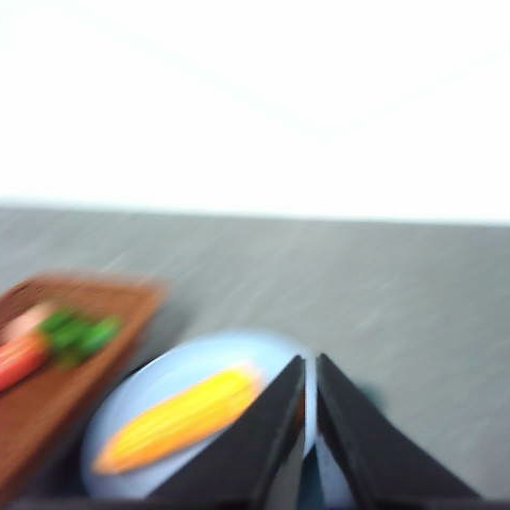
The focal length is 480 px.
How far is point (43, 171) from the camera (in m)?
0.89
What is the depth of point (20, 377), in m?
0.49
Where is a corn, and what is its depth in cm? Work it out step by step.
Pixel: (177, 417)
Edge pixels: (164, 401), (187, 445)
Apparent span = √((187 − 164)² + (445 − 401)²) = 50 px
True span ≈ 4.2 cm
Depth = focal length × true span ÷ apparent span = 480 × 4.2 ÷ 50 = 40.3 cm
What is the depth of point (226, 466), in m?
0.07
